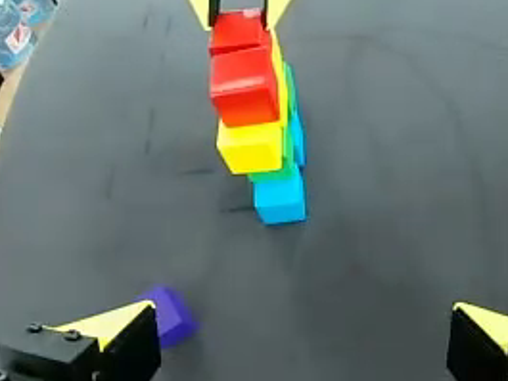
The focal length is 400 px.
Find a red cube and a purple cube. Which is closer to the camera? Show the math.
Red cube: at (242, 75), depth ≈ 20.1 cm
Purple cube: at (175, 324), depth ≈ 22.9 cm
Compare the depths: 20.1 < 22.9
Closer: red cube
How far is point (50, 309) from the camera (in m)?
0.27
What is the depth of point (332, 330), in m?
0.24
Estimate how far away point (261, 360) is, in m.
0.24
